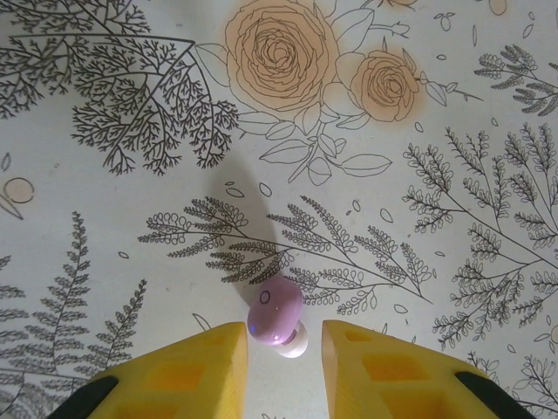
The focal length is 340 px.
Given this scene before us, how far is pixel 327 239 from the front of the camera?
0.123 meters

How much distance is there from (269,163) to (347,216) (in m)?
0.034

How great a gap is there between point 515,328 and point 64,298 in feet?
0.580

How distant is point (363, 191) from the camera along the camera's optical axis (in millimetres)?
126

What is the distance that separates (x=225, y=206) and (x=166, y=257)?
0.025 metres

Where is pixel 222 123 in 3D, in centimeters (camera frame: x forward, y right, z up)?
(11.1, -1.9, 2.8)

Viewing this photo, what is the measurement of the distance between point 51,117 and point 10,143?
0.043 ft

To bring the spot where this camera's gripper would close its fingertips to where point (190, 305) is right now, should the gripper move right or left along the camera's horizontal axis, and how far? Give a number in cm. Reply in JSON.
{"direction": "left", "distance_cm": 3.1}

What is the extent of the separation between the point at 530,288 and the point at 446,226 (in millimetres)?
54

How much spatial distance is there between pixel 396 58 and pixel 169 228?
0.339 feet

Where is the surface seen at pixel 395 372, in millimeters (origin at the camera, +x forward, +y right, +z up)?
(72, 24, -35)

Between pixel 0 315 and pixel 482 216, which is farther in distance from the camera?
pixel 482 216

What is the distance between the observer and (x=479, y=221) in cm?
14.1

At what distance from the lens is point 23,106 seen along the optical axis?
0.096 meters

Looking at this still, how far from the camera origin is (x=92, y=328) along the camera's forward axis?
103 millimetres

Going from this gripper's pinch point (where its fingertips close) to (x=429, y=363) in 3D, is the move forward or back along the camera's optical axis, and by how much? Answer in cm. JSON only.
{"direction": "back", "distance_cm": 2.6}

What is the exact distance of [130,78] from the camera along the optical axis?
103 mm

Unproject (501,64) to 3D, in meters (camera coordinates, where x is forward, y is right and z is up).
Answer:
(0.142, 0.093, 0.061)

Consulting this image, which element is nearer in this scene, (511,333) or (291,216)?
(291,216)

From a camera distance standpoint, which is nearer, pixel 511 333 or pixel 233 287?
pixel 233 287

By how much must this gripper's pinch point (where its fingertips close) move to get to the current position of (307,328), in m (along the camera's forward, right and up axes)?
(0.028, 0.008, -0.007)

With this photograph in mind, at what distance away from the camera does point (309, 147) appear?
12.0 cm

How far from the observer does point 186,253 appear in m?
0.110

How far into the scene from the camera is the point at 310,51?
0.119 metres

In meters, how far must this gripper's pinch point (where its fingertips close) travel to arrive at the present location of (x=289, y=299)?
0.018
